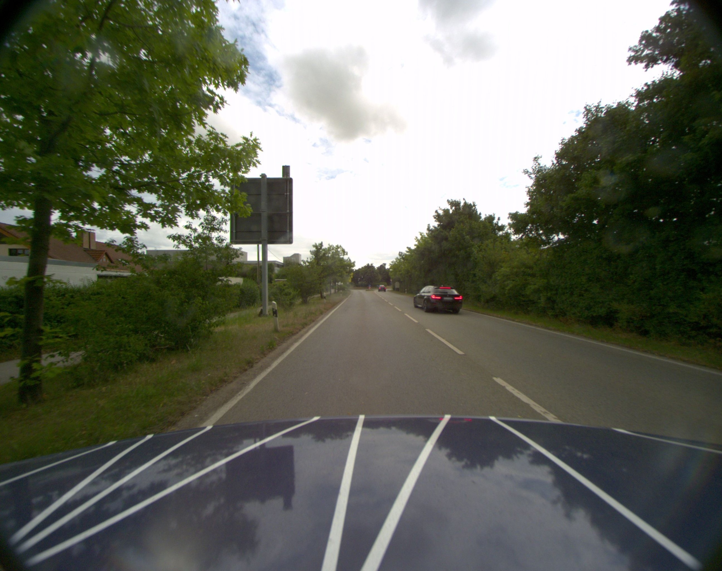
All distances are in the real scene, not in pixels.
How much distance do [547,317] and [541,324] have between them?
252 centimetres

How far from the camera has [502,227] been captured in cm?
2032

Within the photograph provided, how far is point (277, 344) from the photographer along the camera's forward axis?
682cm

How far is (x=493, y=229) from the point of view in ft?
68.5

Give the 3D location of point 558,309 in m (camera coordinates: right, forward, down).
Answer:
(7.99, 10.32, 0.84)

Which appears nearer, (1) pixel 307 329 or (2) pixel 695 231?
(2) pixel 695 231

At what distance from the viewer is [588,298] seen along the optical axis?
8.72 metres

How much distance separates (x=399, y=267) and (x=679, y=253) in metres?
49.3

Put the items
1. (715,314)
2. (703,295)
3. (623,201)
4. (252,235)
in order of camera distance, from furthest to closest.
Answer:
(252,235)
(623,201)
(703,295)
(715,314)

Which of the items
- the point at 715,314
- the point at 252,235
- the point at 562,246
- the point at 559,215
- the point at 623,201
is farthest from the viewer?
the point at 252,235

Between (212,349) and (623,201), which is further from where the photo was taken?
(623,201)

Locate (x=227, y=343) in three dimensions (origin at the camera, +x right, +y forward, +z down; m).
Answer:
(-3.79, 7.11, 1.53)

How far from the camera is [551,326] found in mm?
9050

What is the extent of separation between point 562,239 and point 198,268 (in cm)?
1247

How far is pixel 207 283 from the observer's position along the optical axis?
6.37m

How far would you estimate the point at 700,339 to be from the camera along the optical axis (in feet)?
20.1

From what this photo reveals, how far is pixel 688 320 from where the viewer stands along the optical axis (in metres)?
6.11

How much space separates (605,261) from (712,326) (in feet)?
9.69

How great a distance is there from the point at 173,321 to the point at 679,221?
1187cm

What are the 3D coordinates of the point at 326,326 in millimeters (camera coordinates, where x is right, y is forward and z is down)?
(-1502, 10541, 1559)

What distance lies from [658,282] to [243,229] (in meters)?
16.1

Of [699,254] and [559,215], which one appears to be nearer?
[699,254]

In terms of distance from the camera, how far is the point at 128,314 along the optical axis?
5.69m
